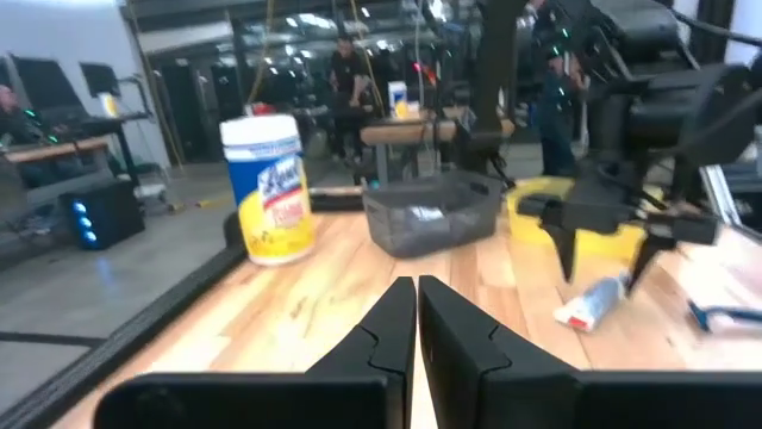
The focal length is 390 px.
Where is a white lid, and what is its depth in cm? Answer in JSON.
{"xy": [250, 130], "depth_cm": 53.4}
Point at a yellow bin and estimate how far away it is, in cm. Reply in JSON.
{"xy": [614, 246], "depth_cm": 50.3}
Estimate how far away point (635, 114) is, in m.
0.34
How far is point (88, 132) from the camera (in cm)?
336.7
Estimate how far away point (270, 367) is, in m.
0.37
